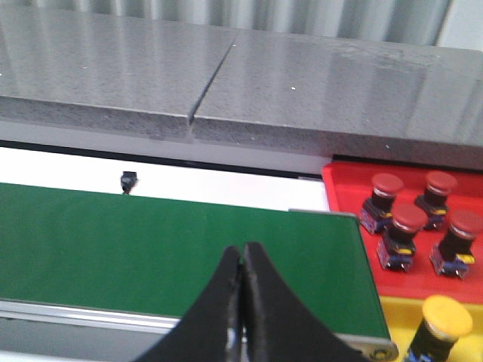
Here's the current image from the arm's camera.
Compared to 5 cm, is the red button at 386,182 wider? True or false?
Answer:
false
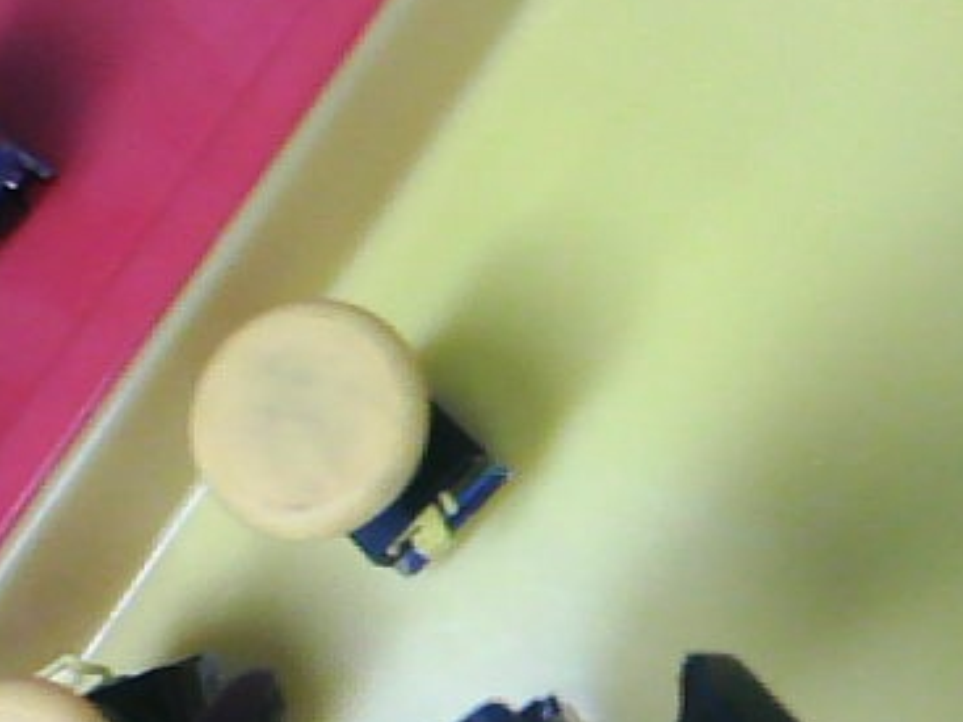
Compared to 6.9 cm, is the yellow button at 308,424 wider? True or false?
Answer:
false
